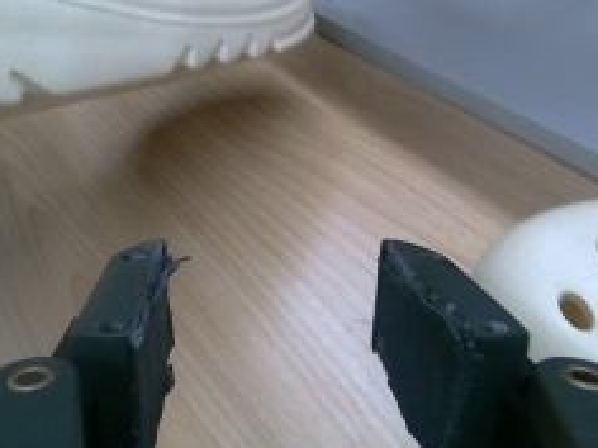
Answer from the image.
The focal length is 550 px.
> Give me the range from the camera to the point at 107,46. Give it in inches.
7.7 inches
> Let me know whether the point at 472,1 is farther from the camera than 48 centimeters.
no
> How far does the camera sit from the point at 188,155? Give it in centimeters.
28.3 centimeters
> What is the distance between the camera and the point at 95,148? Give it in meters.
0.299 meters
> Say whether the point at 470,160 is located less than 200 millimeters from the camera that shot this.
no
